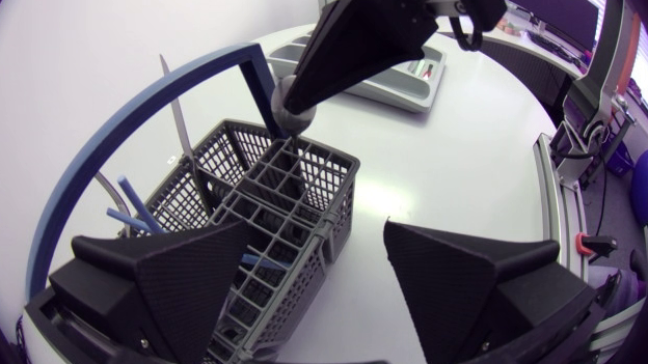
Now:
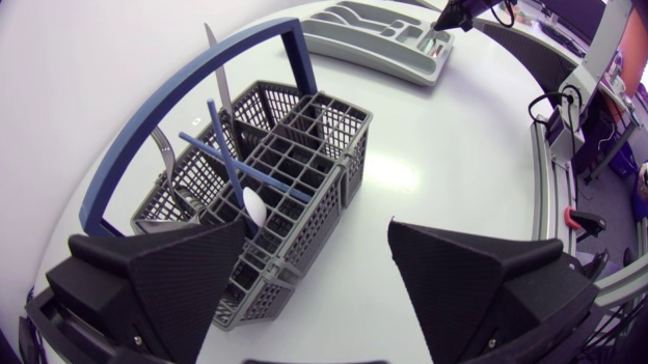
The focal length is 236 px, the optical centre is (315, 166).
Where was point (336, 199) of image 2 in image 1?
[319, 263]
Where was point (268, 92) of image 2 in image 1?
[237, 134]
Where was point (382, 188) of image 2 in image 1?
[375, 236]
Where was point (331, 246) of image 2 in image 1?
[318, 306]
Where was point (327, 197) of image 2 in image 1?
[307, 266]
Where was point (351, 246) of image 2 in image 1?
[341, 306]
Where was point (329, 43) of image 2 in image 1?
hidden
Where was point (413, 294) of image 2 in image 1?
on the gripper
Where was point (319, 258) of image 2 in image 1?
[304, 320]
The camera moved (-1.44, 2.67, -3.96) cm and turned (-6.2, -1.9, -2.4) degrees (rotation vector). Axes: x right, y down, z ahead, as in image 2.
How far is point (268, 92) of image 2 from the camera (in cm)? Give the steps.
Match in image 1: (237, 134)
Lens distortion: small
Without the rotation = (237, 134) rotated by (6.2, 1.9, 2.4) degrees = (246, 105)
Shift in x = 246 - 268 = -22 px
Pixels from centre = 246 - 315 = -69 px
Depth = (focal length × move right - pixels from centre × move ahead) / shift = (236 × (-1.44) - (-69) × (-3.96)) / (-22) = (-339.84 - 273.24) / (-22) = -613.08 / (-22) = 27.9 cm
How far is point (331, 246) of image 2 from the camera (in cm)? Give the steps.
Match in image 1: (318, 306)
Lens distortion: too large to triangulate
Estimated depth ≈ 26.4 cm
